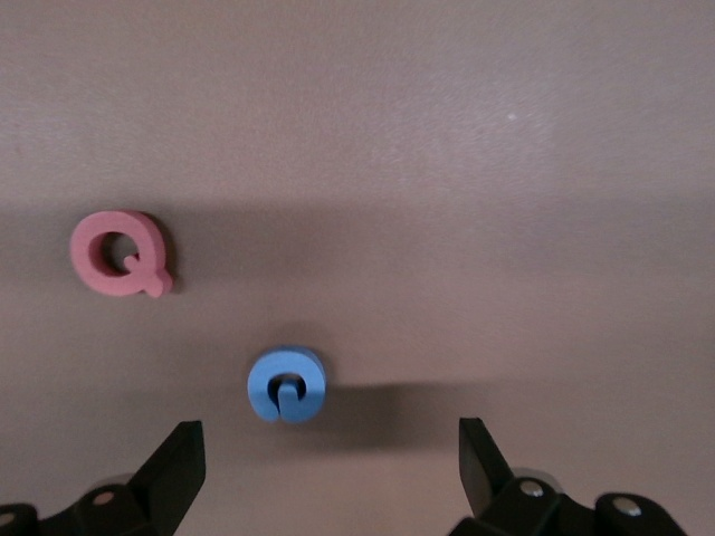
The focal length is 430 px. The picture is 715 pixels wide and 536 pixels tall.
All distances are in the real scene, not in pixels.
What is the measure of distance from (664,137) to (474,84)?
77 millimetres

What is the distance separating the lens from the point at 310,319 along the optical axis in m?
0.174

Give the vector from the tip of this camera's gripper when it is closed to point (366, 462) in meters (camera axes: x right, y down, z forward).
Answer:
(0.014, 0.024, 0.023)

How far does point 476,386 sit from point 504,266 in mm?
52

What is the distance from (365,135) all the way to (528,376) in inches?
4.69

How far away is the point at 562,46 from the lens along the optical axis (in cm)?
15.7

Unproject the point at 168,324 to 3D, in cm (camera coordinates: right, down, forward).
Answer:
(-7.7, 2.2, 17.3)

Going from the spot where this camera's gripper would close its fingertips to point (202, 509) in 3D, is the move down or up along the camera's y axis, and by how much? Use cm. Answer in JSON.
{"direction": "down", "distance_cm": 4.6}

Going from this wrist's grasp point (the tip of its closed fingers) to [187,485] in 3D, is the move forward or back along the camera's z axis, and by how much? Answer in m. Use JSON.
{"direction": "back", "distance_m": 0.031}

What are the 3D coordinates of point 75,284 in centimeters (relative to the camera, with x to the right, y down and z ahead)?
(-11.2, 0.6, 16.8)

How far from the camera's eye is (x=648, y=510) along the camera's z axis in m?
0.093

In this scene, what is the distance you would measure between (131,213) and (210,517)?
0.444ft

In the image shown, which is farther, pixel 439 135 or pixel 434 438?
pixel 434 438

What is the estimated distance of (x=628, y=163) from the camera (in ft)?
0.545

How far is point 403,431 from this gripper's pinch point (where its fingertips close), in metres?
0.037

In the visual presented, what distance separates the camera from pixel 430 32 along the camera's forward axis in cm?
15.5

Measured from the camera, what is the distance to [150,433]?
0.181 meters

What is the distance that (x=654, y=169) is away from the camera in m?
0.167

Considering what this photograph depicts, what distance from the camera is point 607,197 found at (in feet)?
0.552

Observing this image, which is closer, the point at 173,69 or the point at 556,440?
the point at 173,69

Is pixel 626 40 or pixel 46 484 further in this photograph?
pixel 46 484

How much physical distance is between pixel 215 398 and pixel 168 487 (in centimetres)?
6.0

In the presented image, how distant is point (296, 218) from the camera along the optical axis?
0.545ft

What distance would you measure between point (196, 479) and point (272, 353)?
0.050 meters

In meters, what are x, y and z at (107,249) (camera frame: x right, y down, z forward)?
(-0.098, -0.008, 0.166)
